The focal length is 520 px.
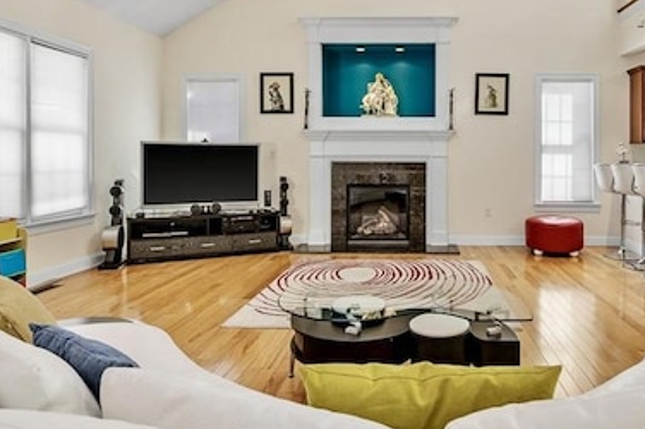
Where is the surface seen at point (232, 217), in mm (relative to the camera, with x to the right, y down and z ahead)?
(-981, 5, 6215)

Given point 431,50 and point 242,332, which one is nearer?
point 242,332

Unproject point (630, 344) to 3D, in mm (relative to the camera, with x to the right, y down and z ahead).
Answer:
(1880, 796, 3002)

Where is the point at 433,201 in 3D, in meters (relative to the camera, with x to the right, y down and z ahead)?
(1.39, -0.16, 6.34)

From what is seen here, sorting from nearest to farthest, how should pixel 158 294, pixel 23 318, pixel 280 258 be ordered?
pixel 23 318 → pixel 158 294 → pixel 280 258

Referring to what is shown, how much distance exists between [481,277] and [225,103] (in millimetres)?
3952

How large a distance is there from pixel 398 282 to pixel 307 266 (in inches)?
44.2

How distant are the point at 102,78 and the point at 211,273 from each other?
7.84ft

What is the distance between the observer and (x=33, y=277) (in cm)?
505

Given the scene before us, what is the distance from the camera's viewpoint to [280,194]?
21.8 ft

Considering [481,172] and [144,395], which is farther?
[481,172]

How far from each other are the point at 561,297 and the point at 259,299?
2407mm

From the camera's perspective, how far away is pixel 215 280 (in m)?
5.04

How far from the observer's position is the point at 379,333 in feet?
8.00

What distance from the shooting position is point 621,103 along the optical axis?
19.3 feet

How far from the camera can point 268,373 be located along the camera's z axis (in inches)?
113

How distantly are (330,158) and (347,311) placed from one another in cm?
405

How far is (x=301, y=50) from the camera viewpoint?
6.56m

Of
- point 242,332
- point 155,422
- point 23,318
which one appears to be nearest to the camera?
point 155,422

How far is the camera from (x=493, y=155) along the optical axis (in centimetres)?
624

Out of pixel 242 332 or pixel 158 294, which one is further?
pixel 158 294

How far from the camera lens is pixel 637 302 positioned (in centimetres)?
382

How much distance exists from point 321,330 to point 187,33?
5401 millimetres
